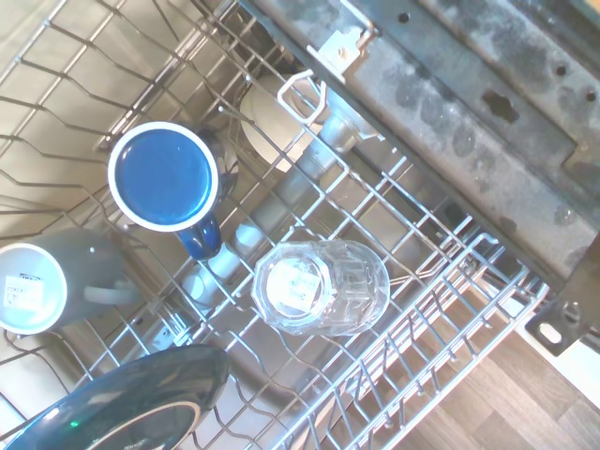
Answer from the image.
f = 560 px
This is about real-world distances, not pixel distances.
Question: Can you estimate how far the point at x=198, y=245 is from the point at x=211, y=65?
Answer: 17.3 centimeters

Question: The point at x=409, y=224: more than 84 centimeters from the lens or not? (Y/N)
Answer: N

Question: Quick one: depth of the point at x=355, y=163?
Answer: 48.9 centimeters

